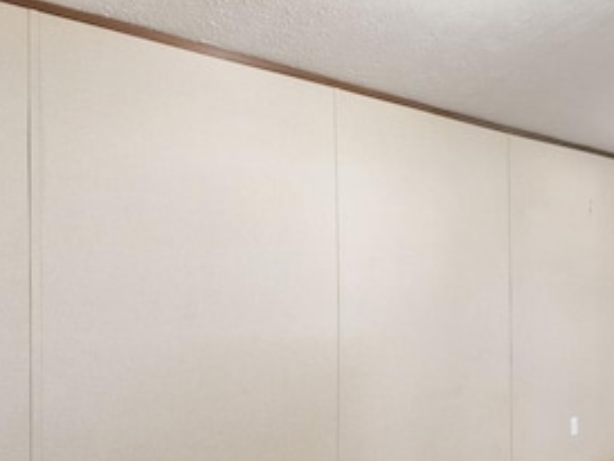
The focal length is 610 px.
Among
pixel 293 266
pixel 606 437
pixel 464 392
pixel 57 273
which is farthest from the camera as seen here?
pixel 606 437

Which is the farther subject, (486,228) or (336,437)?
(486,228)

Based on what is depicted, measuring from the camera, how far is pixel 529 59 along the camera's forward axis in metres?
2.95

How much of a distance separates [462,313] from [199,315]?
158 centimetres

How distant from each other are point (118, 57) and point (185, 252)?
0.78m

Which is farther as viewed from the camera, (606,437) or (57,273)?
(606,437)

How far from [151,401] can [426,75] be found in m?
1.97

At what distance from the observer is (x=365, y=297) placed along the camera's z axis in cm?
309

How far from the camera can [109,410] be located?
7.89 ft

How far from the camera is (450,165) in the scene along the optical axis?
350cm

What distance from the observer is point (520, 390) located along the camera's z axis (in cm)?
366

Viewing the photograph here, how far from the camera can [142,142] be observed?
260 cm

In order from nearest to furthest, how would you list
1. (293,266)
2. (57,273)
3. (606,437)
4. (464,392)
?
1. (57,273)
2. (293,266)
3. (464,392)
4. (606,437)

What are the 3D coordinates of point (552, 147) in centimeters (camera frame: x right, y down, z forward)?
(167, -56, 404)

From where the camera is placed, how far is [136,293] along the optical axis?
251cm

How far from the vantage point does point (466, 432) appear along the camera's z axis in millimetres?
3385

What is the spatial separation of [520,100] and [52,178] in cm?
240

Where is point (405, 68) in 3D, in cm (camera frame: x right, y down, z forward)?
(50, -77, 302)

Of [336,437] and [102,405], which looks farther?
[336,437]

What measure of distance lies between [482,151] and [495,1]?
132cm

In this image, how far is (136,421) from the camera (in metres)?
2.45

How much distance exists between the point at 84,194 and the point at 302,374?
118 cm

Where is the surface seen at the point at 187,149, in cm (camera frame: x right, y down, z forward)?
(-46, -32, 268)
